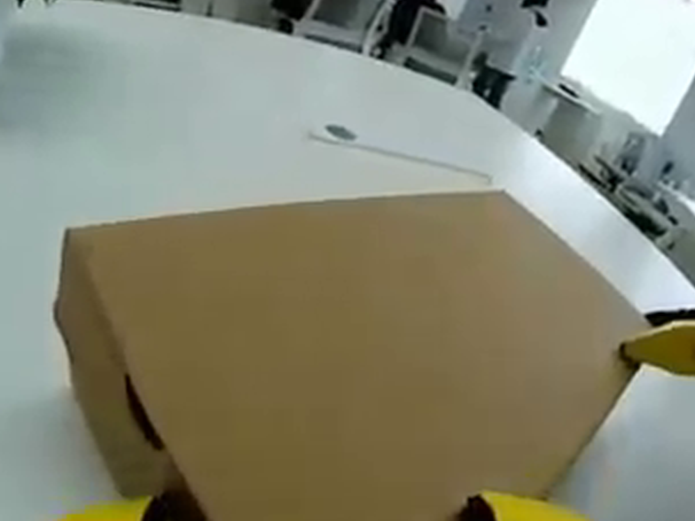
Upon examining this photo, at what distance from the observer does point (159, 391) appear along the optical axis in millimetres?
109

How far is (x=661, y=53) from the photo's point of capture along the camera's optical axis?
13.731 feet

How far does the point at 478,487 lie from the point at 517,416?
0.036m

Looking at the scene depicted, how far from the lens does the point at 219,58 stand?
688 millimetres

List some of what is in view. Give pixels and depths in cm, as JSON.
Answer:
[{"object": "shut brown cardboard shoe box", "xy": [352, 366], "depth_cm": 13.9}]

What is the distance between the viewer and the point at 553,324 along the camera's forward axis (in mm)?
204

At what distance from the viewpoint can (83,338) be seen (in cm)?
13.5

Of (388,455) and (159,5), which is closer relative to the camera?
(388,455)

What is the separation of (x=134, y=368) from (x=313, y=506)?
0.183 feet

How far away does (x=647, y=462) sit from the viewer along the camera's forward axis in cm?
30.3

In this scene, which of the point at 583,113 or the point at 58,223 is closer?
the point at 58,223

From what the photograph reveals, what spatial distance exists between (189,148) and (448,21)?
122.84 inches

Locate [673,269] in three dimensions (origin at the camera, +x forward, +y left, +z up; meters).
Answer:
(0.777, -0.625, -0.008)

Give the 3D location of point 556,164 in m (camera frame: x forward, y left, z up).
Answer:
(0.992, -0.463, 0.217)

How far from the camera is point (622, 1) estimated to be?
4493 mm

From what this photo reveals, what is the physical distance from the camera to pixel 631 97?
451.0 cm

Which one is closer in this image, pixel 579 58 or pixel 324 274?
pixel 324 274

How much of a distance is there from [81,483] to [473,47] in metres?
3.514
